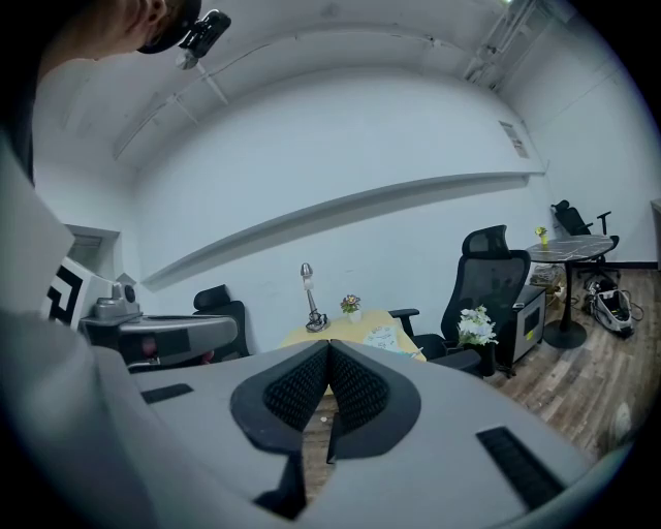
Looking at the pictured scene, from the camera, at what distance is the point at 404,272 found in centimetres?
114.1

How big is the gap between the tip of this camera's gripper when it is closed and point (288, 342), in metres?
0.800

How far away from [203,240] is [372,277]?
1383mm

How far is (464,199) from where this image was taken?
1114 mm

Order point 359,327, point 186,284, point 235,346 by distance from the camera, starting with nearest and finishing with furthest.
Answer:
point 359,327
point 235,346
point 186,284

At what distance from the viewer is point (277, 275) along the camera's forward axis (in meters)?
1.191

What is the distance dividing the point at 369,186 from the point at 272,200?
2.289 feet

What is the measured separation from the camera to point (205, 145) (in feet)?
3.402

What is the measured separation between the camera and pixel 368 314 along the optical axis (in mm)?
891

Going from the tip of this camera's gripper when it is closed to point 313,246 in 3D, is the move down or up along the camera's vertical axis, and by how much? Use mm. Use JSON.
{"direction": "up", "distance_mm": 179}

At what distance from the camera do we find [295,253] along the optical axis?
1.184m

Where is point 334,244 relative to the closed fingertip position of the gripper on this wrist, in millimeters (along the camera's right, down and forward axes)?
(44, -194, 1064)

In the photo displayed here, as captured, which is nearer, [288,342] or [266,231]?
[288,342]

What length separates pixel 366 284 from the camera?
3.795 feet

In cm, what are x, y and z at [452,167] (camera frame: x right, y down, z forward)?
(103.6, -79.7, 97.8)

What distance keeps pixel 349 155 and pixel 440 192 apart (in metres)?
0.852

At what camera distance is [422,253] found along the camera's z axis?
113.4 cm

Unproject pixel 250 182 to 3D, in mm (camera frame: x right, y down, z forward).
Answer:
(-604, -618, 1043)

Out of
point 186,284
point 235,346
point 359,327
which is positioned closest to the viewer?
point 359,327

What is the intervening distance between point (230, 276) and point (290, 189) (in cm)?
88.0

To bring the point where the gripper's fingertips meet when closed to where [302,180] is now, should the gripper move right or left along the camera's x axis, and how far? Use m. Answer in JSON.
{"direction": "left", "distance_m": 0.187}

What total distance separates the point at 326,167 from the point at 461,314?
1242 mm

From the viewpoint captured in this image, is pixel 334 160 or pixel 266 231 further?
pixel 266 231

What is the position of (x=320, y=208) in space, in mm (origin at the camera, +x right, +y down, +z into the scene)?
(-63, -404, 1110)

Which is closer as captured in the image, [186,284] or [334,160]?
[334,160]

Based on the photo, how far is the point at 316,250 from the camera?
117.7 centimetres

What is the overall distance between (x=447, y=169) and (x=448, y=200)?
0.892 feet
